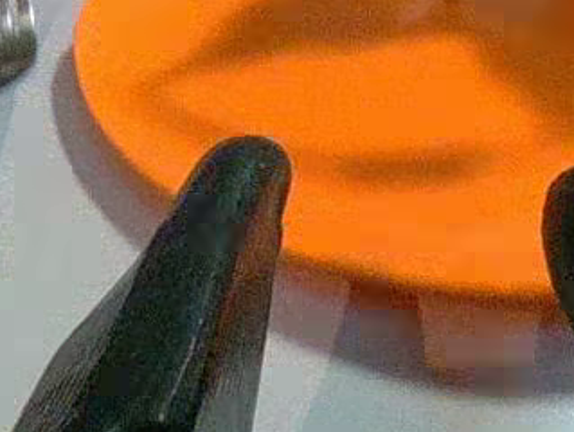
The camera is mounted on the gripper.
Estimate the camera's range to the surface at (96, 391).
Roughly 6.5 cm.
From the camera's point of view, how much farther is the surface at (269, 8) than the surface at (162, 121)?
Roughly 5.4 cm.
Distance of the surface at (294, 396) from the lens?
Roughly 13.6 cm.
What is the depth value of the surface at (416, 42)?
Roughly 22.5 cm.
